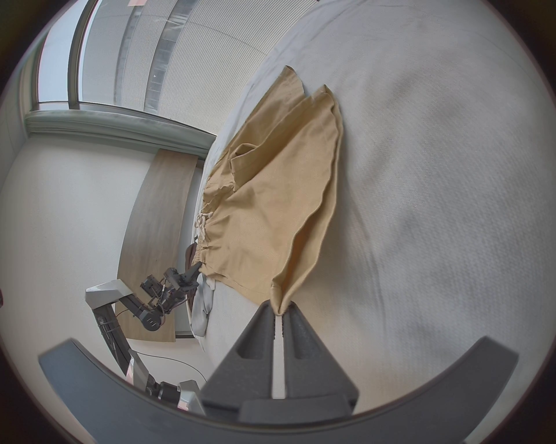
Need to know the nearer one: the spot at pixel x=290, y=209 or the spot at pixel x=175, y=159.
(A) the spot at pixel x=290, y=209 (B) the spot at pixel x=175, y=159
A
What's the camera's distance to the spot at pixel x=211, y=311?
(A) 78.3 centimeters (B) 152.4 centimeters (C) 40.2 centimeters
C
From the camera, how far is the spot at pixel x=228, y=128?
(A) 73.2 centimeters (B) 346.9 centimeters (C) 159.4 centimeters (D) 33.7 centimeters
A
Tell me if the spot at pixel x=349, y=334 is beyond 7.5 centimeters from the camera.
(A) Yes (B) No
A
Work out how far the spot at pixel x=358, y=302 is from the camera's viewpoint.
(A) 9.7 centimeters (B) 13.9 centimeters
A
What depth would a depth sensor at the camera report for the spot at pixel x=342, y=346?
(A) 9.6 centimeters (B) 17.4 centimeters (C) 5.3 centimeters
A
